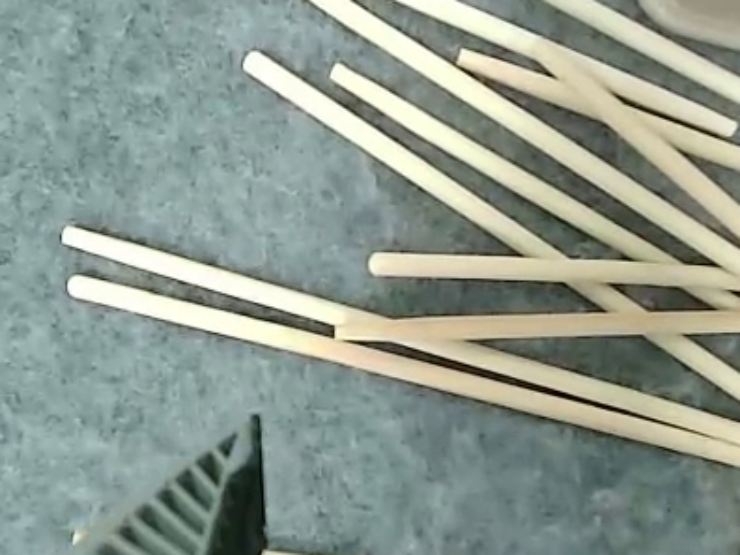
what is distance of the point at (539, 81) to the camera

19.3 centimeters

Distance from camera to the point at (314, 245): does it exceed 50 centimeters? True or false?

false

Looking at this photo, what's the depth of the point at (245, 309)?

19.1 centimeters

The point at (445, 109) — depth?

19.4 centimeters

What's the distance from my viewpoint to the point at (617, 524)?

20.1 centimeters

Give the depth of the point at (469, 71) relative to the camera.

19.4 centimeters

